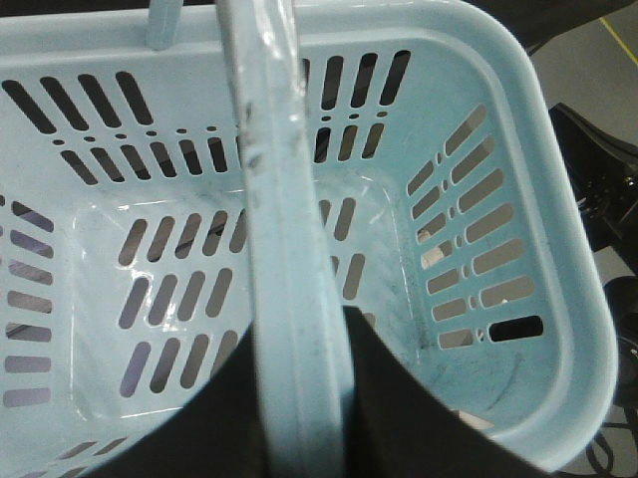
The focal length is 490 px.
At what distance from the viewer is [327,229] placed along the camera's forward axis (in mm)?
346

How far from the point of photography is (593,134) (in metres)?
0.392

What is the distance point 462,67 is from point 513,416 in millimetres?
155

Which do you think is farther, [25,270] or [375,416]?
[25,270]

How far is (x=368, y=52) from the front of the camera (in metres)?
0.236

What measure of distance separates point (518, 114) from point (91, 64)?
190mm

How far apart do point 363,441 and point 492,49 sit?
19.9 centimetres

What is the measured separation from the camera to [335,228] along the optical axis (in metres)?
0.346

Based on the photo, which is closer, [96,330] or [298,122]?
[298,122]

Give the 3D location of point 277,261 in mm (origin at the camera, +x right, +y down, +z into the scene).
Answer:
(-4, 7, 87)

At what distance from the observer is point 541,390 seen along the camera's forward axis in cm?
19.8

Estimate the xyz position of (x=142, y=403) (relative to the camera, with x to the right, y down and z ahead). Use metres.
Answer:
(-0.099, 0.114, 0.309)

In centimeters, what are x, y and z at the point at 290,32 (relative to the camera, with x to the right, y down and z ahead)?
(-0.2, -3.7, 9.7)

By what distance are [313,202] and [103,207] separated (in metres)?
0.287

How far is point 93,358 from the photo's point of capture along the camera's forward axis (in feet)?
1.032

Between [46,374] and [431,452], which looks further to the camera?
[46,374]

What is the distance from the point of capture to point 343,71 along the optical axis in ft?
0.809

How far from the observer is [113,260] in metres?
0.334

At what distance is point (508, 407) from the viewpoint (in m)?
0.208

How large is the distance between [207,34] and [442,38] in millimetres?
107

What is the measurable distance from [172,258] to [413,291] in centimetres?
16.6

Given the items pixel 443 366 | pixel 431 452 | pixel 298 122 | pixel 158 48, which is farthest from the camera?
pixel 443 366

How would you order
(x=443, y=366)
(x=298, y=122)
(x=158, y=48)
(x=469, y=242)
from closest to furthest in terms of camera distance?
(x=298, y=122)
(x=158, y=48)
(x=469, y=242)
(x=443, y=366)
